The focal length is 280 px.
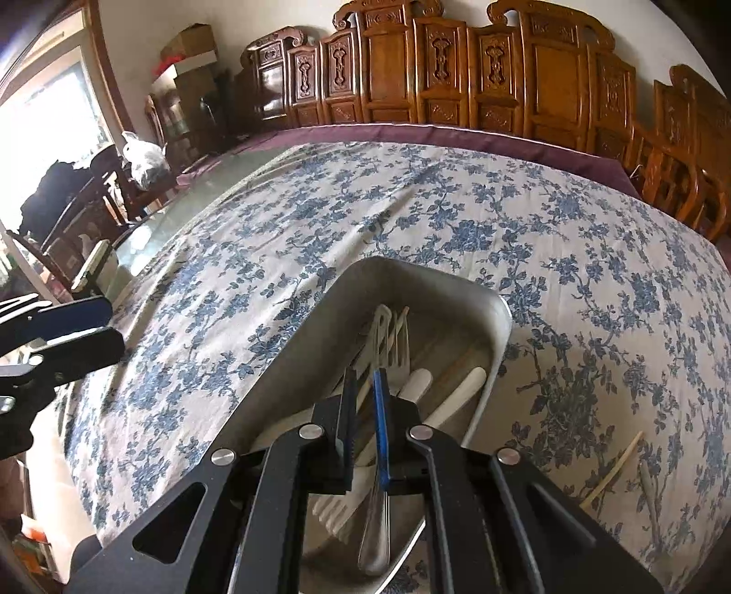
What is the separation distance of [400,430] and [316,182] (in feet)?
1.481

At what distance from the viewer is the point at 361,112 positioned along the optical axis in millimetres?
1074

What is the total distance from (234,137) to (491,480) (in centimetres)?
188.9

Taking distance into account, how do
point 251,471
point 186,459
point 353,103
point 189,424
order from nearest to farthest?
point 251,471 → point 186,459 → point 189,424 → point 353,103

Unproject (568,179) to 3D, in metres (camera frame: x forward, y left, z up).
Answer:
(0.361, -0.362, 0.229)

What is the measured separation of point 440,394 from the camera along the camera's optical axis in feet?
0.616

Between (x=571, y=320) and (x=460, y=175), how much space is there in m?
0.290

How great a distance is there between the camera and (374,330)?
0.225m

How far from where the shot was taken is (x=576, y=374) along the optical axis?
0.173m

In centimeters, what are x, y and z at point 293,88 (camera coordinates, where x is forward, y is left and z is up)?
(113.4, 37.4, 117.7)

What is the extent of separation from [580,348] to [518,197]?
245 mm

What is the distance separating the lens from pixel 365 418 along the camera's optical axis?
0.183m

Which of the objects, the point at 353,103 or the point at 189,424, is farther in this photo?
the point at 353,103

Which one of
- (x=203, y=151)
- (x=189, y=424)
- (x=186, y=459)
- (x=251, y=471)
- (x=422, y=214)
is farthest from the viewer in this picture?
(x=203, y=151)

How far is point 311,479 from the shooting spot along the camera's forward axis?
0.065 metres

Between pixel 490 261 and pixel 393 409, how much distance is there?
223 millimetres

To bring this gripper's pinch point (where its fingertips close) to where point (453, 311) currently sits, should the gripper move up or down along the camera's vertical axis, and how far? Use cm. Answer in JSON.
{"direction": "up", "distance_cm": 3.4}

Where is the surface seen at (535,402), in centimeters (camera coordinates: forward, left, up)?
(17.0, -12.5, -6.8)

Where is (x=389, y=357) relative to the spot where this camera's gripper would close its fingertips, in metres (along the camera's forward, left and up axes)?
(0.077, -0.018, 0.000)

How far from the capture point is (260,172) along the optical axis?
534 millimetres

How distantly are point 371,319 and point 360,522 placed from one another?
0.160 metres

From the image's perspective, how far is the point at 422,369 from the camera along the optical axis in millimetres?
194

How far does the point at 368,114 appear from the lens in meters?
1.067

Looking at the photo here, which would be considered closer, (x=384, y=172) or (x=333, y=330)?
(x=333, y=330)

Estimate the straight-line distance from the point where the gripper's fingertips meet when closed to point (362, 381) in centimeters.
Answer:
7.6

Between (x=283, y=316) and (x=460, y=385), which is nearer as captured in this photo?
(x=460, y=385)

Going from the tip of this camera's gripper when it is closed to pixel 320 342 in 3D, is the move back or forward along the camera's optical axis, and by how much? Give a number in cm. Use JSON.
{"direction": "forward", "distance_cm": 7.1}
